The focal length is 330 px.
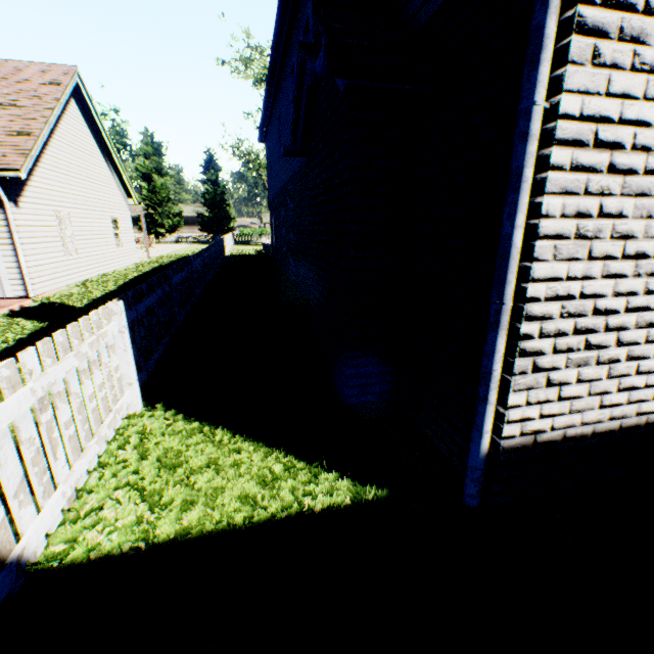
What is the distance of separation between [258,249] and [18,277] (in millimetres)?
22654

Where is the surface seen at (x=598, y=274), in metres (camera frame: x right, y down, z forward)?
(1.64, -0.32, 1.98)

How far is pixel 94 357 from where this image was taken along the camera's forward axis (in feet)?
9.82

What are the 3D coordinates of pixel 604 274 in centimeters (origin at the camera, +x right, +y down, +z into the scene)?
(169, -32, 199)

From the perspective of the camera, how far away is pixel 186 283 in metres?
7.80

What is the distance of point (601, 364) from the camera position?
7.21 feet

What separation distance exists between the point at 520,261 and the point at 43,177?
14.3 m

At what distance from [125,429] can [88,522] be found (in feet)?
3.72

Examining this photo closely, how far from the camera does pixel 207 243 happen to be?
43.8 meters

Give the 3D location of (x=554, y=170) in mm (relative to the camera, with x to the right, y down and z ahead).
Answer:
(1190, -821, 1711)

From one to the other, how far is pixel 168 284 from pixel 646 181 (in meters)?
6.09

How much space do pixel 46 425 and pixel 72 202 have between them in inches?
541

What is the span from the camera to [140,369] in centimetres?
425

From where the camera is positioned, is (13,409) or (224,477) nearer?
(13,409)

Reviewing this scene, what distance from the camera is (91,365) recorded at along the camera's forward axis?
2.96m

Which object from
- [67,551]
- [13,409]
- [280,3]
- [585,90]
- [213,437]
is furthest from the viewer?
[280,3]

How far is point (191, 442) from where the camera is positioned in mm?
3234

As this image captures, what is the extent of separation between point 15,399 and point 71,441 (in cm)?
78

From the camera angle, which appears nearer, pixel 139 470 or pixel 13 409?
pixel 13 409

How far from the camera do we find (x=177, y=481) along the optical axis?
279 cm

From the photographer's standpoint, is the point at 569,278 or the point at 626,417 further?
the point at 626,417

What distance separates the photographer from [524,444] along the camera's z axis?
7.35 feet

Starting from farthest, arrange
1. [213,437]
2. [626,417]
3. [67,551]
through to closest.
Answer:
[213,437] → [626,417] → [67,551]
